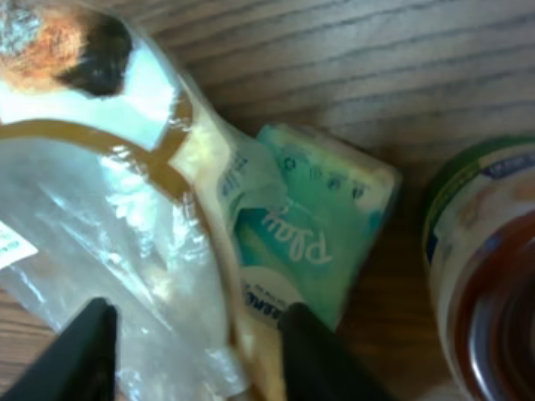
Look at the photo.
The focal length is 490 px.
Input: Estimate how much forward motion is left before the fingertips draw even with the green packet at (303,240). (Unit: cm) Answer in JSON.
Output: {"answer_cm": 6.9}
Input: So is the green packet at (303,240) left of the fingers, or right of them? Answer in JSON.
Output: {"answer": "right"}
